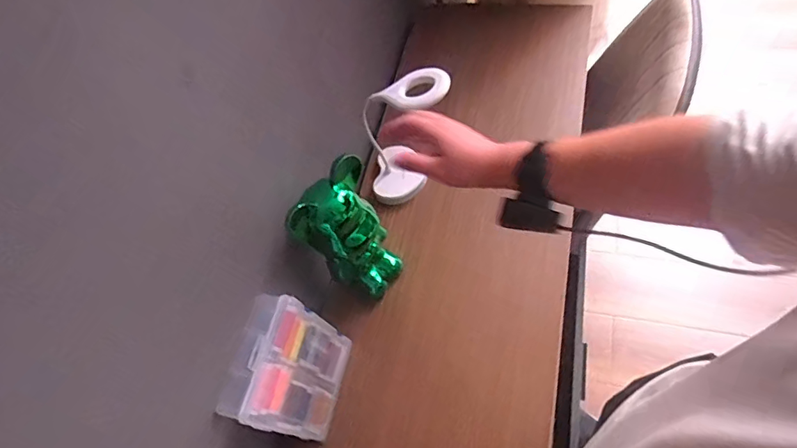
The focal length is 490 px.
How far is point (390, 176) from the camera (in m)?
0.771
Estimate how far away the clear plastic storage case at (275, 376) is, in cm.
70.1
